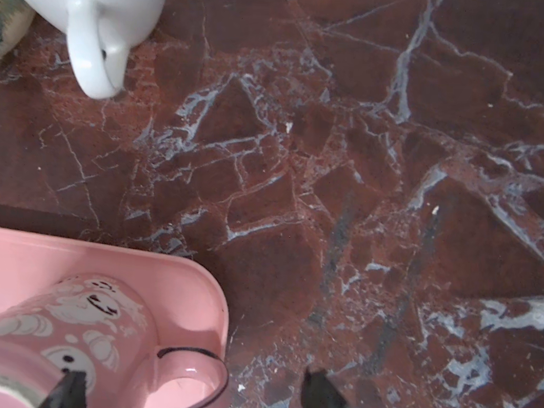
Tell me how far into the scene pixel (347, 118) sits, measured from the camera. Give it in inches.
The depth is 9.5 inches.

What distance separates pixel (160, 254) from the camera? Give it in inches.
8.2 inches.

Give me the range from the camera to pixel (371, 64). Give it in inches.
9.6 inches from the camera.

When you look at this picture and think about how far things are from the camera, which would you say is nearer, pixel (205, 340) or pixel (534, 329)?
Pixel (205, 340).

